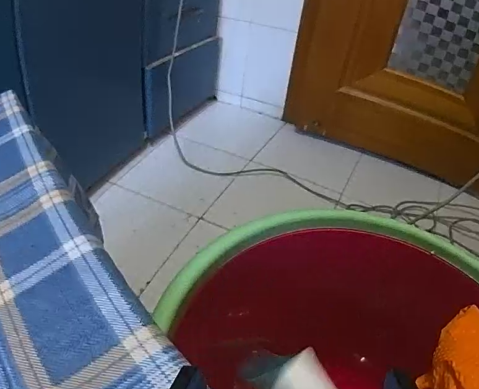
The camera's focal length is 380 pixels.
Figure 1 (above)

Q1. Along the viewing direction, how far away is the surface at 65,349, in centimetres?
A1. It's 14.2 centimeters away.

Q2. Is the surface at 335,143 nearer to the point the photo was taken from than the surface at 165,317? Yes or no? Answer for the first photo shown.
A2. No.

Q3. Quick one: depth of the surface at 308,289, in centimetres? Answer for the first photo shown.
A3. Roughly 27.4 centimeters from the viewpoint.

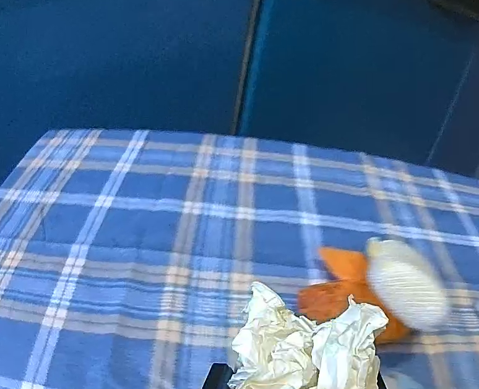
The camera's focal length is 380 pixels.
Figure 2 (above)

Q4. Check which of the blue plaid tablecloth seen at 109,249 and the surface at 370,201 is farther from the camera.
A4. My answer is the surface at 370,201.

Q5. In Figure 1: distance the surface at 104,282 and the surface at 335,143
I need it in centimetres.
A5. About 122.7 centimeters, straight-line.

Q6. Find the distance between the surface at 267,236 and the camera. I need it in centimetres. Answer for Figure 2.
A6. About 25.5 centimeters.

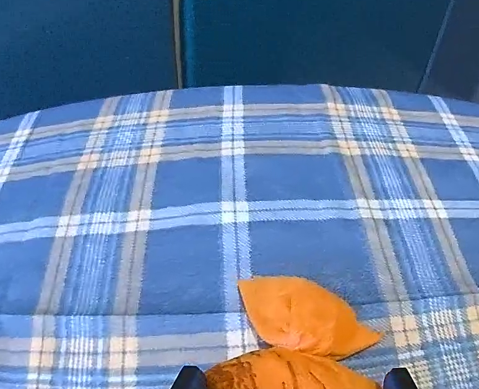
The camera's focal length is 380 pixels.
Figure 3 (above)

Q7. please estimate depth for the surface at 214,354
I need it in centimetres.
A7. I'd say 13.4 centimeters.

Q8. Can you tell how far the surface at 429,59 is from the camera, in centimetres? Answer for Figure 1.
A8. Around 99.5 centimeters.

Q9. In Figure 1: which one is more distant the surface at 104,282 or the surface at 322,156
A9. I'd go with the surface at 322,156.

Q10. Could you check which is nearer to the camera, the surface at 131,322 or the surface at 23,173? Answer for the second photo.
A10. The nearer one is the surface at 131,322.

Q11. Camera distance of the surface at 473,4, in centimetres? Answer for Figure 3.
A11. I'd estimate 56.3 centimeters.

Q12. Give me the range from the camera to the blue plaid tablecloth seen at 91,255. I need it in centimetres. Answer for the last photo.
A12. 16.8 centimeters, roughly.

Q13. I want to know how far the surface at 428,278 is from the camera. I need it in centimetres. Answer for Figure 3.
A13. The depth is 15.4 centimeters.

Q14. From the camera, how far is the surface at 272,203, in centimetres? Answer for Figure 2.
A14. 28.6 centimeters, roughly.

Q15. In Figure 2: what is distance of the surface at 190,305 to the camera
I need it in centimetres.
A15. I'd estimate 20.1 centimeters.

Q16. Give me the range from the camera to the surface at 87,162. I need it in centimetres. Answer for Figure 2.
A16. Approximately 31.5 centimeters.

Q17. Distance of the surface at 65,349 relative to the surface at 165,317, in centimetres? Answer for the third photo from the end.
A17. Around 5.6 centimeters, point to point.

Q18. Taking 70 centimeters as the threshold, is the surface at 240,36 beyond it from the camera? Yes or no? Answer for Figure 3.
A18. No.

